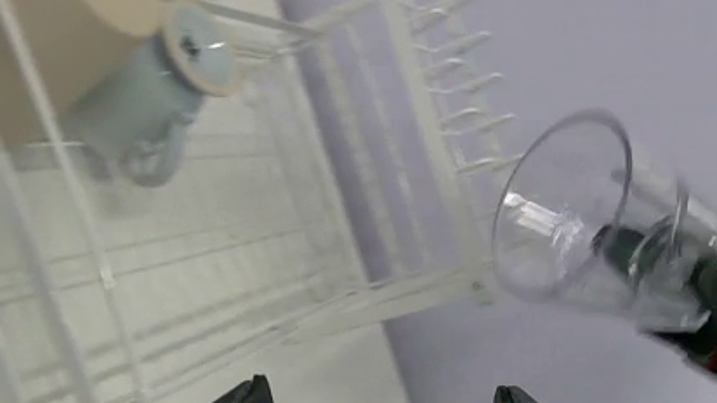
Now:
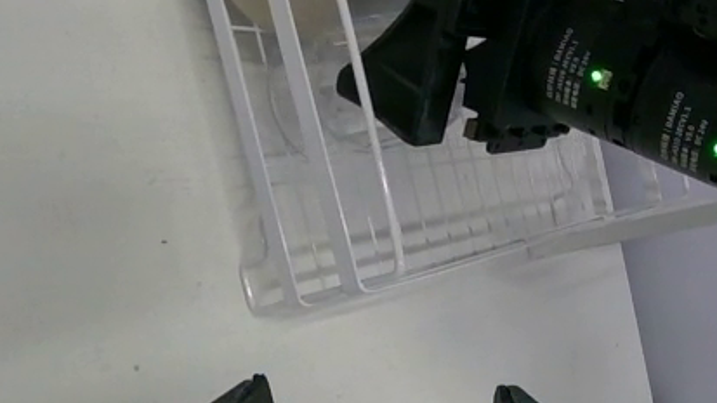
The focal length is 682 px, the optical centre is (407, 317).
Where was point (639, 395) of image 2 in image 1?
out of view
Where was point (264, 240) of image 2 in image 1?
out of view
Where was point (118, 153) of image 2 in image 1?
out of view
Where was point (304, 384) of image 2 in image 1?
out of view
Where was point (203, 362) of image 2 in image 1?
out of view
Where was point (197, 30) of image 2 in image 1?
out of view
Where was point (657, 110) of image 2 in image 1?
moved
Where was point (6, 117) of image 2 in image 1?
out of view
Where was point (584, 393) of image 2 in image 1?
out of view
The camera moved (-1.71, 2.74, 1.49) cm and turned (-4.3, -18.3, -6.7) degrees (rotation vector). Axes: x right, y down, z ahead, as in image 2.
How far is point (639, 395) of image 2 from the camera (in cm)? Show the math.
Same point in image 1: out of view, so can't triangulate
Depth ≈ 79.9 cm
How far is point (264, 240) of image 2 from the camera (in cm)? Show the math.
Same point in image 1: out of view, so can't triangulate
Depth ≈ 44.8 cm
